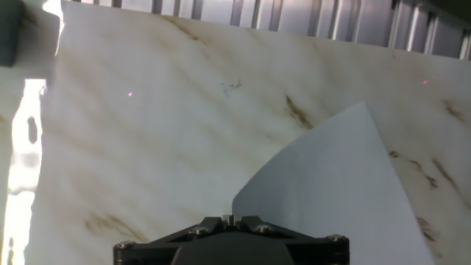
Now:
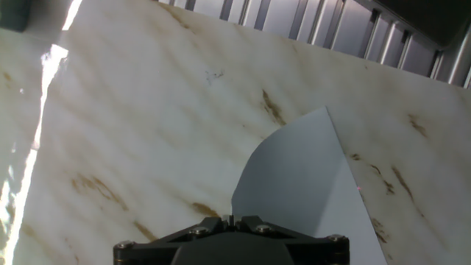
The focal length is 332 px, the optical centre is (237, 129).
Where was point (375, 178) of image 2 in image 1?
[417, 174]
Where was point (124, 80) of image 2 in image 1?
[131, 104]
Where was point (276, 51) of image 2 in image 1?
[295, 51]
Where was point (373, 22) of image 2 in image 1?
[393, 8]
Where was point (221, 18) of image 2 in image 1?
[231, 23]
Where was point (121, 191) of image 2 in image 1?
[143, 227]
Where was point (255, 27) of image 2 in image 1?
[270, 29]
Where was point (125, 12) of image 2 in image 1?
[124, 28]
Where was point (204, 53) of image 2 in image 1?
[217, 63]
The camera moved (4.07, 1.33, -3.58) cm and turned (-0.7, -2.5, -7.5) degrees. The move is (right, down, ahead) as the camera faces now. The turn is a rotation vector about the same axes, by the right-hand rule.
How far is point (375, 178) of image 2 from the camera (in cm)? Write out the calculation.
Match in image 1: (417, 174)
Lens distortion: small
With the camera's turn undone = (417, 174) rotated by (0.7, 2.5, 7.5) degrees = (428, 196)
Shift in x = 428 - 375 = 53 px
Pixels from centre = 428 - 237 = 191 px
Depth = (focal length * move right - pixels from centre * move ahead) / shift = (332 * 4.07 - 191 * (-3.58)) / 53 = (1351.24 - (-683.78)) / 53 = 2035.02 / 53 = 38.4 cm
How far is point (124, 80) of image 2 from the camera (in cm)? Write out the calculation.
Match in image 1: (131, 104)
Lens distortion: small
With the camera's turn undone = (131, 104) rotated by (0.7, 2.5, 7.5) degrees = (151, 88)
Shift in x = 151 - 124 = 27 px
Pixels from centre = 151 - 237 = -86 px
Depth = (focal length * move right - pixels from centre * move ahead) / shift = (332 * 4.07 - (-86) * (-3.58)) / 27 = (1351.24 - 307.88) / 27 = 1043.36 / 27 = 38.6 cm
